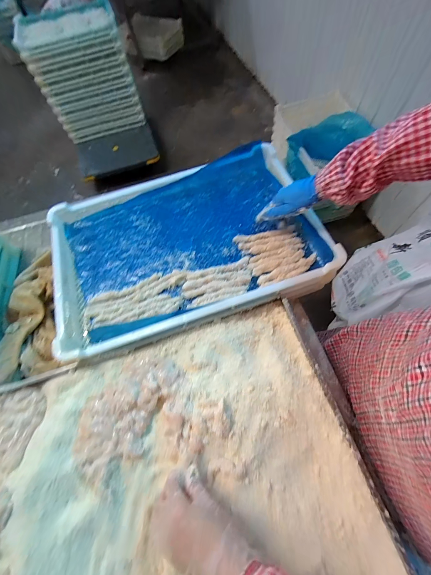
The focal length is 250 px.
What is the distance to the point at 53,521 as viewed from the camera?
34.9cm

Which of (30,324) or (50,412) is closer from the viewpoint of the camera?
(50,412)

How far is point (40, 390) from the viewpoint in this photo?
1.470ft

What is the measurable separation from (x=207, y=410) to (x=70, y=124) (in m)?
2.196

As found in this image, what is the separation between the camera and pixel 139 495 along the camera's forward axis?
0.381 m

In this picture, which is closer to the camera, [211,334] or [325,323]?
[211,334]

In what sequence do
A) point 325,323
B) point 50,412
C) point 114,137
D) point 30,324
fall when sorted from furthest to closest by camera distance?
1. point 114,137
2. point 325,323
3. point 30,324
4. point 50,412

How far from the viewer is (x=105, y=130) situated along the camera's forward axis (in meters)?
1.936

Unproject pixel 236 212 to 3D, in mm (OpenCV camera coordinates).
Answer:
(51, -179, 595)

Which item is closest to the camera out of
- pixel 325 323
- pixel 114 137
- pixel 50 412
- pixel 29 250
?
pixel 50 412

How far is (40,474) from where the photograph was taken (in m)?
0.379

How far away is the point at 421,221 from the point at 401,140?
956 millimetres

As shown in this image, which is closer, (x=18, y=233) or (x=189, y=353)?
(x=189, y=353)

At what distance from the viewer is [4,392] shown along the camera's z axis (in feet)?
1.415

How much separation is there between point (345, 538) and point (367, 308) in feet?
2.804

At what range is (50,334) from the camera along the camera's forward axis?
1.754ft

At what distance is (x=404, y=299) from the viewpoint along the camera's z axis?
3.043ft

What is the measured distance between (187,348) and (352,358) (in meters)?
0.320

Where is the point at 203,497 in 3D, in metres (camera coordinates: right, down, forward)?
(-0.016, 0.273, 0.321)

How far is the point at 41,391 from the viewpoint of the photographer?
0.447 metres

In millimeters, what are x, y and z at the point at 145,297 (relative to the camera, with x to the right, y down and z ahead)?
(-144, 21, 507)

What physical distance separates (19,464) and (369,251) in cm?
139.3

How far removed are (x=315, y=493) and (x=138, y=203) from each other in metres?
0.675
